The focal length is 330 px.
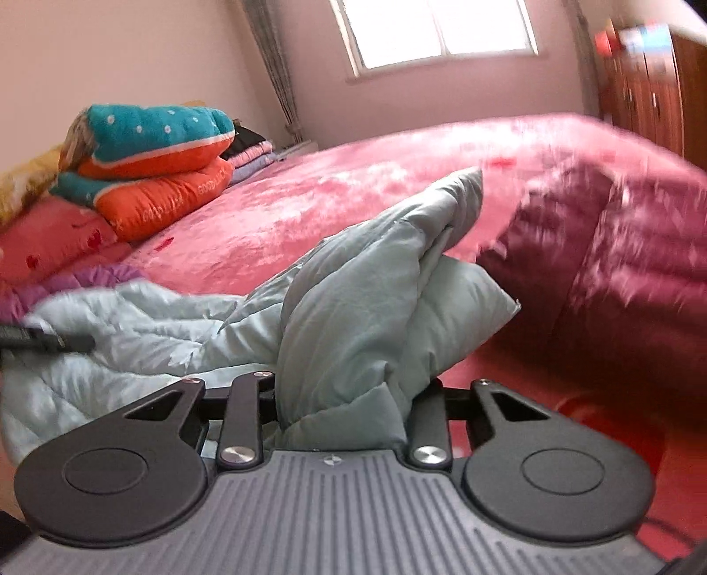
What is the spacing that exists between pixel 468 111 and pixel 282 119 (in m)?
1.340

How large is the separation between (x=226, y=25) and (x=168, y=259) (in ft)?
6.969

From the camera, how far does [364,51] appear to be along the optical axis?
1.899m

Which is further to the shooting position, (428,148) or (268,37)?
(268,37)

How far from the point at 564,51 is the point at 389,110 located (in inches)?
53.43

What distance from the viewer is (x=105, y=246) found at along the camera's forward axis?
2.328 ft

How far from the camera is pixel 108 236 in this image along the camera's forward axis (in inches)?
28.08

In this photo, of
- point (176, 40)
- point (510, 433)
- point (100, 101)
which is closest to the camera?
point (510, 433)

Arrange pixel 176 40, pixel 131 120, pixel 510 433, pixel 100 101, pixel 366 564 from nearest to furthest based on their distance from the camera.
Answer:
pixel 366 564 < pixel 510 433 < pixel 131 120 < pixel 100 101 < pixel 176 40

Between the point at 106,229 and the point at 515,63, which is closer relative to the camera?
the point at 106,229

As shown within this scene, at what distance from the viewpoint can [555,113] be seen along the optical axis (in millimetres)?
1639

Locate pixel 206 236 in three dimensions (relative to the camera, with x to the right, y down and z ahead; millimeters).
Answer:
(-343, -129, 715)

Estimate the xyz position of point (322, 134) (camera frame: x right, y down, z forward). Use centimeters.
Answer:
(-21.3, -118.1, 227.2)

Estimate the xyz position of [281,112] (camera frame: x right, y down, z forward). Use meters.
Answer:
(-0.512, -1.320, 2.122)

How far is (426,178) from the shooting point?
0.600 m

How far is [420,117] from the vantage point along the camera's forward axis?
199.2 centimetres

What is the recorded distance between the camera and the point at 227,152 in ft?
4.263

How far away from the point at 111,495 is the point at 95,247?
3.021 ft

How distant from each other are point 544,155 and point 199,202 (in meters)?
1.047

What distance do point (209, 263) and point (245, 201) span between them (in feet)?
1.259

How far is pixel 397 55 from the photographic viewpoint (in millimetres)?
1862

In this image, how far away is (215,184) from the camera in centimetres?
108.4
